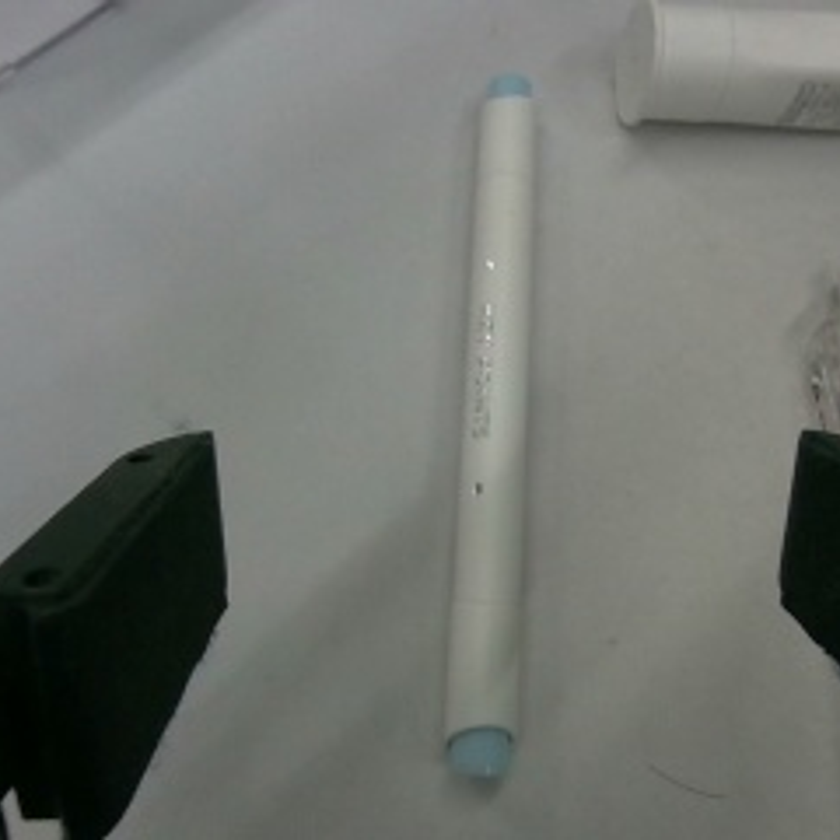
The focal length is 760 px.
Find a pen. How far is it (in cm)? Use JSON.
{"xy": [484, 680], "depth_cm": 13.1}
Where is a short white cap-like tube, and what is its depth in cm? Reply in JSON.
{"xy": [673, 57], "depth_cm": 16.4}
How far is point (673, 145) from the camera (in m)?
0.184
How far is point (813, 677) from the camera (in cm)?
14.5
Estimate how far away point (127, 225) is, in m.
0.168
